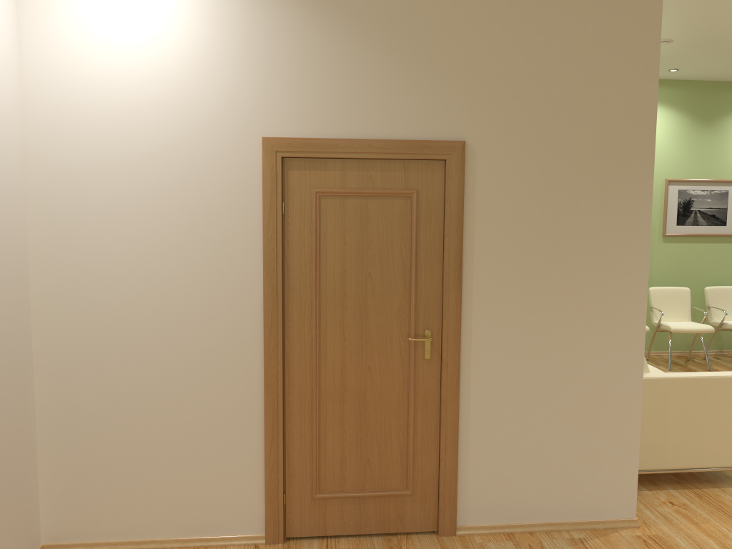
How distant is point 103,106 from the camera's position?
3.07 meters

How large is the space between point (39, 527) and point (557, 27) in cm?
368

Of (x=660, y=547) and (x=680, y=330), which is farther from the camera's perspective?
(x=680, y=330)

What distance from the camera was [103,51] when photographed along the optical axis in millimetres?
3042

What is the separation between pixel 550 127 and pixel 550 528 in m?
2.18

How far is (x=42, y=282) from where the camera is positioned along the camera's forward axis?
3119mm

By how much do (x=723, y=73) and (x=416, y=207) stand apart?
5.80 m

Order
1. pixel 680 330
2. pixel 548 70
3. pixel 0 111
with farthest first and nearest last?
1. pixel 680 330
2. pixel 548 70
3. pixel 0 111

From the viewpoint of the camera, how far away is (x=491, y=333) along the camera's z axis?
3.38 m

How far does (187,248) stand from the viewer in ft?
10.4

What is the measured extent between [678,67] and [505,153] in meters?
4.82

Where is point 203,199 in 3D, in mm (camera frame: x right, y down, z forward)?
(-810, -376, 3157)

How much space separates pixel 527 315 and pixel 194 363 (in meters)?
1.76

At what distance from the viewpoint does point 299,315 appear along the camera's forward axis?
10.7ft

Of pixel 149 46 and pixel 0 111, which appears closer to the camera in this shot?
pixel 0 111

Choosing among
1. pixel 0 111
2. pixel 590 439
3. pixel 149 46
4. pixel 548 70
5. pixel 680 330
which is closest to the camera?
pixel 0 111

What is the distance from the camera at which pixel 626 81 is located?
10.9 feet

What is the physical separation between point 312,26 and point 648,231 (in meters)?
2.06

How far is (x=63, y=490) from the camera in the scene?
323cm

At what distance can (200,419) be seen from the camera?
3265 millimetres

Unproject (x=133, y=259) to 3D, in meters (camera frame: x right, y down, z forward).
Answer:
(-1.16, -0.08, 3.15)

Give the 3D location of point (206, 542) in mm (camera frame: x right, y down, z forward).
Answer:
(-837, 1403, 3323)

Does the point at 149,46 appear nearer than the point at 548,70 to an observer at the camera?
Yes
